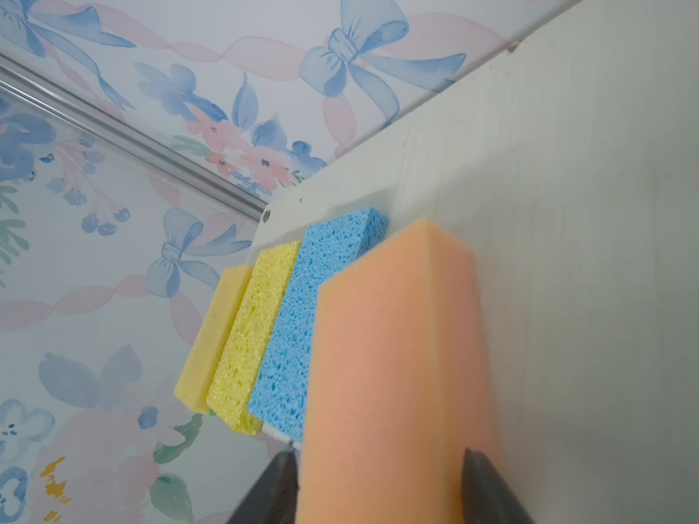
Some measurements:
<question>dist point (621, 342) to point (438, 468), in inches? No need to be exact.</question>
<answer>Approximately 2 inches.</answer>
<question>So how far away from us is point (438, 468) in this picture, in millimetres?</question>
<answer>About 98 millimetres.</answer>
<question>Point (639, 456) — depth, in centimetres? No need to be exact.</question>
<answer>About 8 centimetres from the camera.</answer>
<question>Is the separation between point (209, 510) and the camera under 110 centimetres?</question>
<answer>Yes.</answer>
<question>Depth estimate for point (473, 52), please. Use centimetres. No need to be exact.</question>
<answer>Its depth is about 32 centimetres.</answer>
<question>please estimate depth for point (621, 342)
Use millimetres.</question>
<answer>I'd estimate 96 millimetres.</answer>
